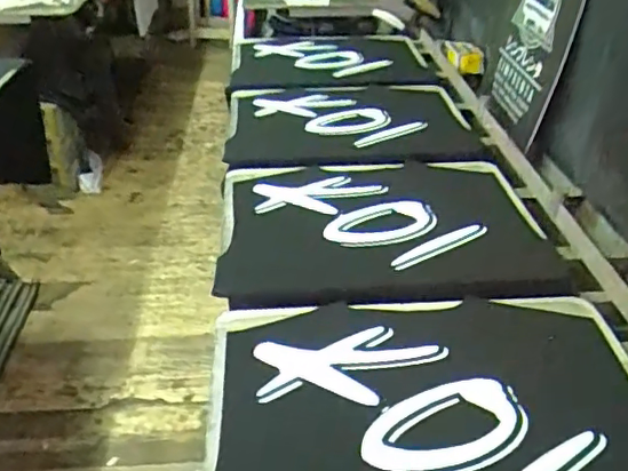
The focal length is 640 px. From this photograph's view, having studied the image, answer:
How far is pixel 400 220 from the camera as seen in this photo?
114.2 cm

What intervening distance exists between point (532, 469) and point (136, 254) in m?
1.884

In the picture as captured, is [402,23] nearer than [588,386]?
No

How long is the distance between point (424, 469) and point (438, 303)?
0.926ft

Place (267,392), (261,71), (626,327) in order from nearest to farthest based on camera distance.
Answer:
1. (267,392)
2. (626,327)
3. (261,71)

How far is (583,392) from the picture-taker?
0.803 meters

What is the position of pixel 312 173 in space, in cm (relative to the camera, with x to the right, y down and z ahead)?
(-0.2, -12.3, 126.6)

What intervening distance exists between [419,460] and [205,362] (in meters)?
1.281

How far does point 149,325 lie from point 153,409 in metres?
0.381

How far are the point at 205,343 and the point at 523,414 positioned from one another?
4.416 ft

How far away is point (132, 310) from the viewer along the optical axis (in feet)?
6.853

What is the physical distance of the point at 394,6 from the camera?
213.7cm

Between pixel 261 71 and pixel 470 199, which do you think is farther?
pixel 261 71

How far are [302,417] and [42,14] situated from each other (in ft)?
6.919

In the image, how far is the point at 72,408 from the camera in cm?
176.2

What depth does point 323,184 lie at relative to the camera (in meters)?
1.247

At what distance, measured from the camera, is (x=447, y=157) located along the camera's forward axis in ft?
4.456

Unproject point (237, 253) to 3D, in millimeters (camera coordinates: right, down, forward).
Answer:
(-124, 29, 1036)

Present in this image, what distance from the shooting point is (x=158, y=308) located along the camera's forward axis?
210.6 cm

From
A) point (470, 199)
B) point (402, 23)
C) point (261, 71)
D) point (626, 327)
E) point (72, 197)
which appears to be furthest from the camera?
point (72, 197)

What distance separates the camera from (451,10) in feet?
6.741

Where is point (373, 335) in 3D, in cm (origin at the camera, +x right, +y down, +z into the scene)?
(8.3, 13.9, 89.0)

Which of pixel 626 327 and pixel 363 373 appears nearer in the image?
pixel 363 373
